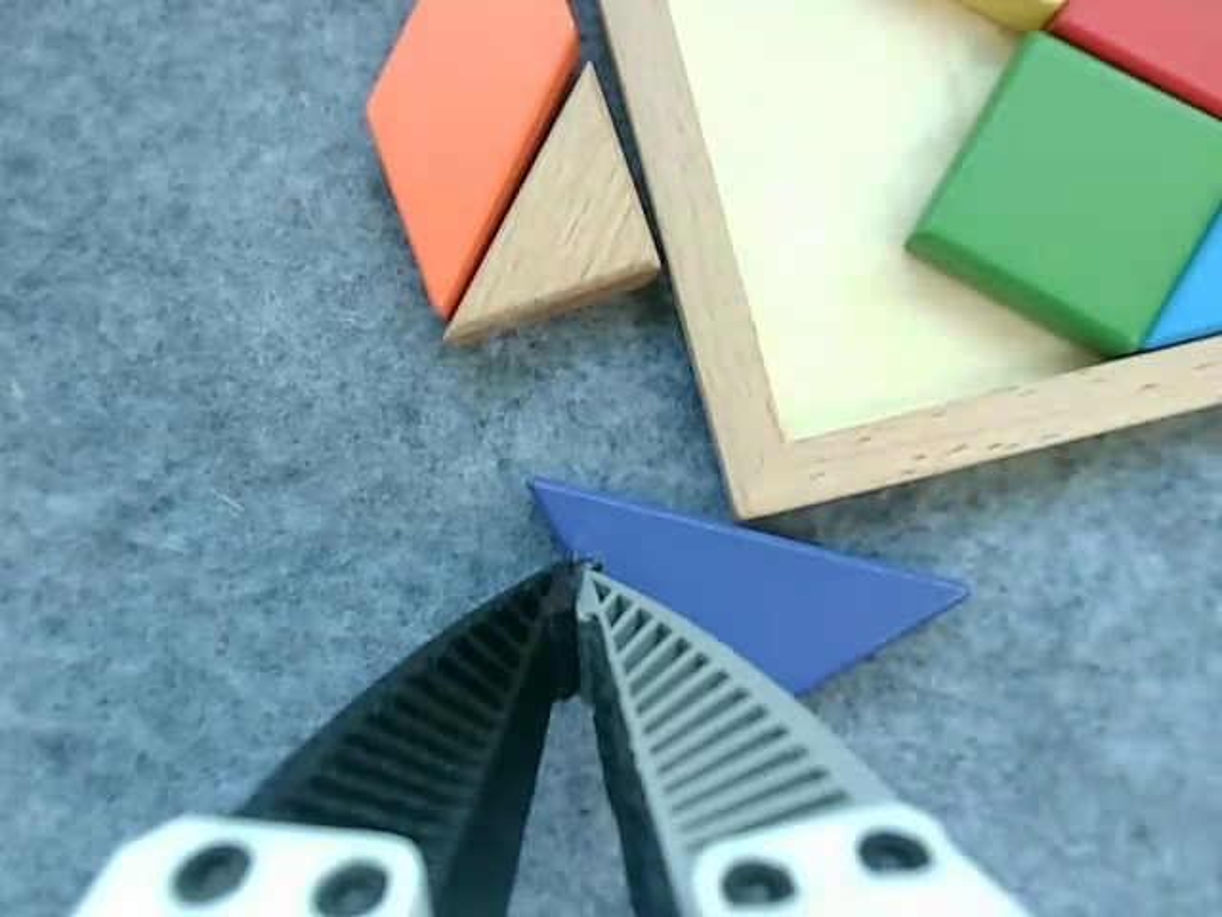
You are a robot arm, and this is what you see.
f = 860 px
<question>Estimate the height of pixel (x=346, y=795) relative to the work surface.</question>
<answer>4.8 cm.</answer>
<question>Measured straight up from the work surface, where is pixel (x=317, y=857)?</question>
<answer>5.9 cm.</answer>
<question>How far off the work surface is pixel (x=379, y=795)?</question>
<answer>4.7 cm.</answer>
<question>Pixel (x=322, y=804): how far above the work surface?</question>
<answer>4.9 cm.</answer>
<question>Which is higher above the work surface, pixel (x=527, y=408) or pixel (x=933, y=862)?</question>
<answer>Pixel (x=933, y=862).</answer>
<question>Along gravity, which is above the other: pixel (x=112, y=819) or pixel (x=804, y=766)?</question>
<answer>Pixel (x=804, y=766).</answer>
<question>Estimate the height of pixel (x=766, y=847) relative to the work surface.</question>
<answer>5.6 cm.</answer>
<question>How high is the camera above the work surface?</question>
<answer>13.2 cm.</answer>
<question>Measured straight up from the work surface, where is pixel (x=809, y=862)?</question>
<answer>5.7 cm.</answer>
